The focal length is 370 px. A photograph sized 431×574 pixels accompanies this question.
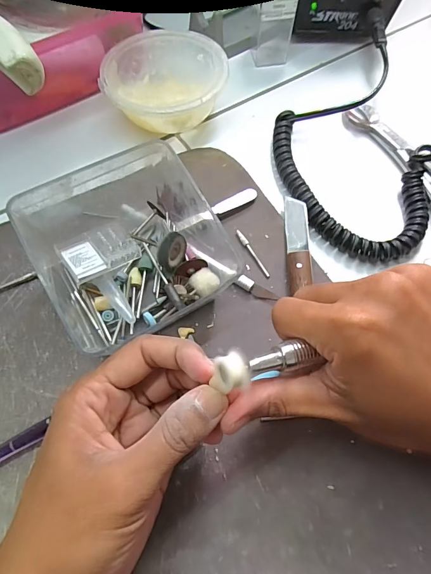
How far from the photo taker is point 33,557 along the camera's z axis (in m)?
0.137

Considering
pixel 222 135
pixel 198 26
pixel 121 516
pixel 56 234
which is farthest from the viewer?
pixel 198 26

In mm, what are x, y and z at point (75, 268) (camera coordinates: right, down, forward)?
(-85, -11, 223)

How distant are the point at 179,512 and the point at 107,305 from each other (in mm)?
125

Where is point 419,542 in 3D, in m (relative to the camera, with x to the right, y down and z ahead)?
(0.108, 0.135, 0.194)

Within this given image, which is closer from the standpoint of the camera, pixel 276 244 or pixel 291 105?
pixel 276 244

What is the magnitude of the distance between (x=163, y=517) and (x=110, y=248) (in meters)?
0.158

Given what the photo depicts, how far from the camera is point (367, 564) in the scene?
0.190 metres

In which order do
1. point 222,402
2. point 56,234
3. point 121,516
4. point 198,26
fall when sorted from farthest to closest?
point 198,26 → point 56,234 → point 222,402 → point 121,516

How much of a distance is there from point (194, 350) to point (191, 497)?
90mm

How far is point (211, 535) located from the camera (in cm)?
19.4

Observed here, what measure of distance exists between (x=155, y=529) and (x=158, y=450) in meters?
0.072

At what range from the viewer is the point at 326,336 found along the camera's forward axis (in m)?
0.162

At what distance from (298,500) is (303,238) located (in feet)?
0.549

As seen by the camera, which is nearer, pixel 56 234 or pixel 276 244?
pixel 56 234

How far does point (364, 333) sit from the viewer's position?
152 millimetres

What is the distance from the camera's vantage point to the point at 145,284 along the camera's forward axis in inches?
9.65

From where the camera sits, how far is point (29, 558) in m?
0.138

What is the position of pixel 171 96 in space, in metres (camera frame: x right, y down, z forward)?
(-0.035, -0.153, 0.294)

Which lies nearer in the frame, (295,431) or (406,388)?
(406,388)

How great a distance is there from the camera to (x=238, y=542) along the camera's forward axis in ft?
0.633

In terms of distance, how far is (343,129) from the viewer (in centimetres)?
33.1

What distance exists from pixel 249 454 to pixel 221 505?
30mm
